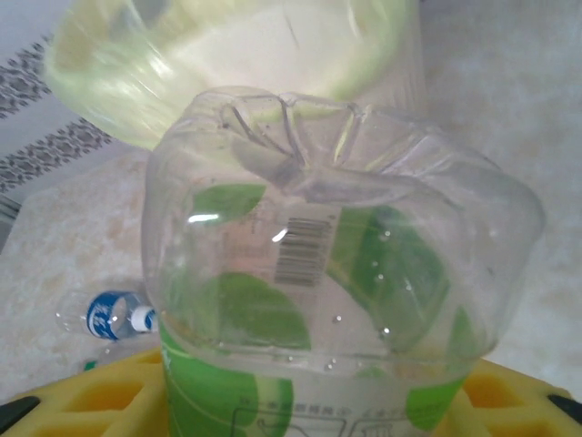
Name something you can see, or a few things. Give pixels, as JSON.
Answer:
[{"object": "green leaf label", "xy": [336, 264]}]

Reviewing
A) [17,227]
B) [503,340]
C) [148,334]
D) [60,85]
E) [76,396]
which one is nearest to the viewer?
[76,396]

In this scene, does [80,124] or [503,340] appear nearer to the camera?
[503,340]

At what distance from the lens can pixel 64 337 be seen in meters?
0.55

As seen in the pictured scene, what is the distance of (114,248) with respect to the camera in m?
0.60

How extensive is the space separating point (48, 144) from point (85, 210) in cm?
15.9

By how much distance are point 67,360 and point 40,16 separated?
505 millimetres

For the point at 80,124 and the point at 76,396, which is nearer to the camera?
the point at 76,396

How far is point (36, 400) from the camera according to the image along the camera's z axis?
6.3 centimetres

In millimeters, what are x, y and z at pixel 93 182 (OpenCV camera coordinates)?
(-415, -83, 745)

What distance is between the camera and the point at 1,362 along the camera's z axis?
585 millimetres

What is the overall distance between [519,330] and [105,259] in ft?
1.93

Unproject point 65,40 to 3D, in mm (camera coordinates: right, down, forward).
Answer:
(-167, -135, 263)

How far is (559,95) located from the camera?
1.301 ft

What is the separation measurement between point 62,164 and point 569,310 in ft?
2.91

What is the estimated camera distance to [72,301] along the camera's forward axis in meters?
0.48

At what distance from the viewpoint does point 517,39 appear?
1.505 feet

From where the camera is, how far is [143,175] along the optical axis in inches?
26.50
